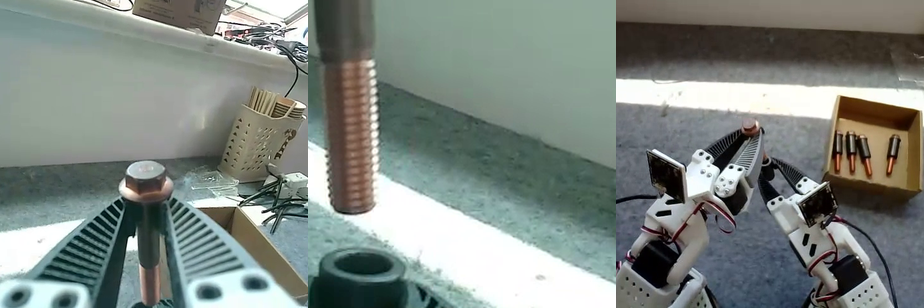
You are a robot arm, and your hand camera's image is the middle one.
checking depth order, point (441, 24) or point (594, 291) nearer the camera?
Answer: Point (594, 291).
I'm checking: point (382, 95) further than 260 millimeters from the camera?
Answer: Yes.
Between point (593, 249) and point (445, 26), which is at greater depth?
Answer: Point (445, 26).
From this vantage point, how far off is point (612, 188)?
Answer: Approximately 457 millimeters.
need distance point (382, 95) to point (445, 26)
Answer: Approximately 87 millimeters.
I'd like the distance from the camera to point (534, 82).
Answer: Approximately 495 millimeters.
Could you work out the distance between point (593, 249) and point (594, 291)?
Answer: Approximately 43 millimeters.
